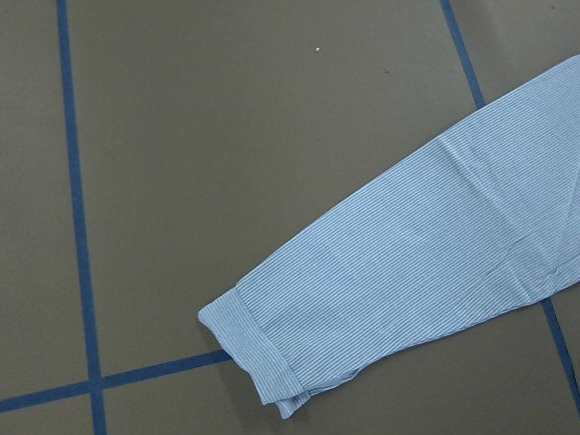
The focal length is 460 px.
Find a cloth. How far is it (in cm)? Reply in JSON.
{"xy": [511, 207], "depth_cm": 44.8}
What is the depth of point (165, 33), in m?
0.472
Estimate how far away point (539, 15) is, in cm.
50.8
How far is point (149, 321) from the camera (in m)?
0.400
